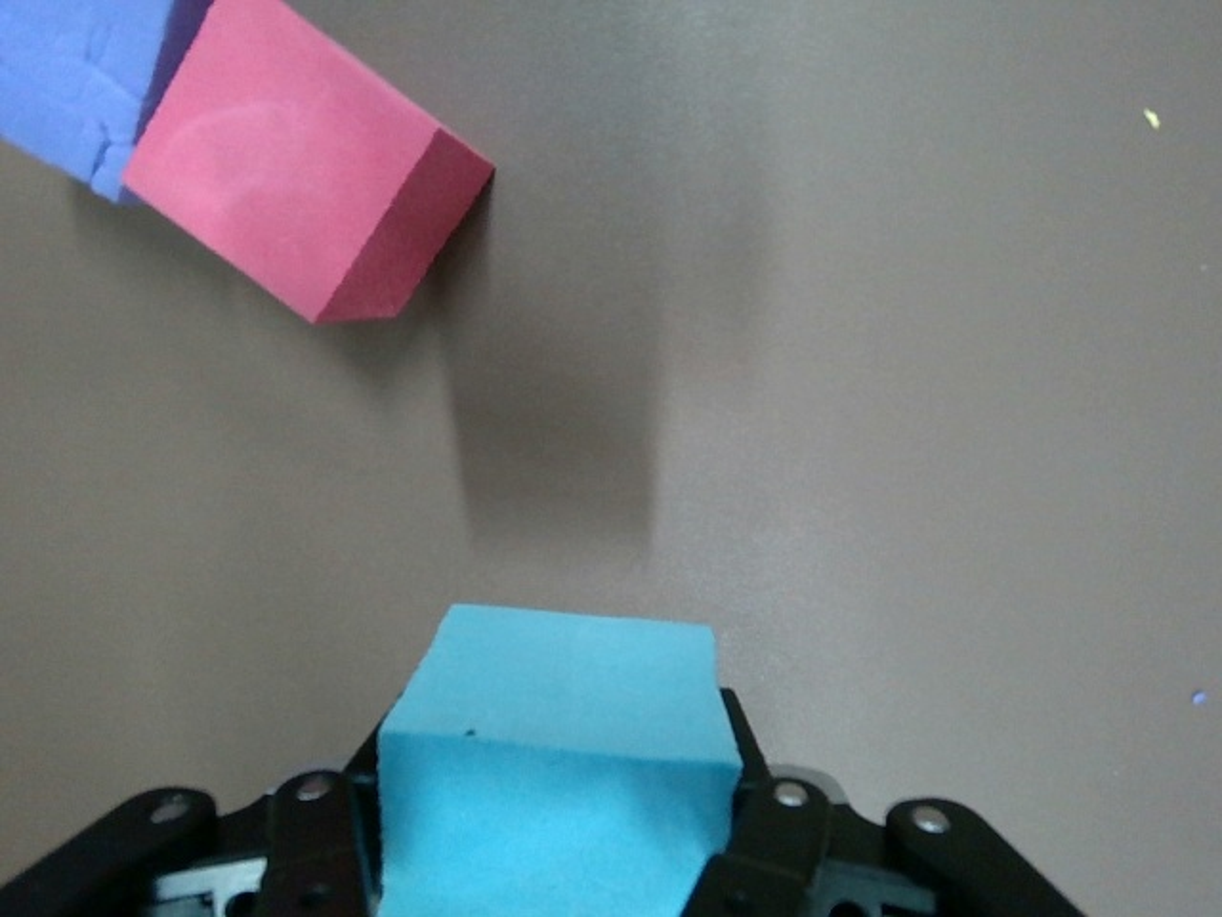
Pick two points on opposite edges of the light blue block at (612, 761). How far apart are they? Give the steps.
Actual span ~ 5.8 cm
Edges: (380, 761), (739, 761)
Apparent span = 739 - 380 = 359 px
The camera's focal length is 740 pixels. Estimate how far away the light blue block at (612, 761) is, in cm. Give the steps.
Distance from the camera = focal length * actual span / apparent span = 740 * 5.8 / 359 = 12.0 cm
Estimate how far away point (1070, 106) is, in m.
0.22
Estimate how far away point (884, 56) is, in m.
0.22
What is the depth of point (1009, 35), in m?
0.22
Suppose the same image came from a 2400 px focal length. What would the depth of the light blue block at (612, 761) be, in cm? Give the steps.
Distance from the camera = focal length * actual span / apparent span = 2400 * 5.8 / 359 = 38.8 cm
